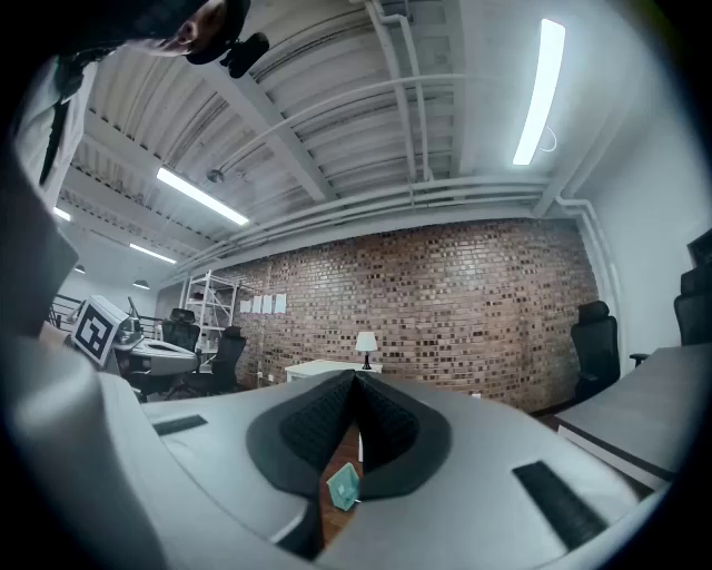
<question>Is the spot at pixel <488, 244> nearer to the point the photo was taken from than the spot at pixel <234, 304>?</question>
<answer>Yes</answer>
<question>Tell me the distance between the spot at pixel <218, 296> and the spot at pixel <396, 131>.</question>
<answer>Somewhere around 3.92m.</answer>
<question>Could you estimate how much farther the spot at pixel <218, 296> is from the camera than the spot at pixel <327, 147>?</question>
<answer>1.40m behind.</answer>
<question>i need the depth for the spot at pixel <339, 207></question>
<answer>2.12m from the camera.</answer>
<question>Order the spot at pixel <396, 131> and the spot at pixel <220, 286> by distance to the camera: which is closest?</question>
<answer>The spot at pixel <396, 131>, I think.</answer>
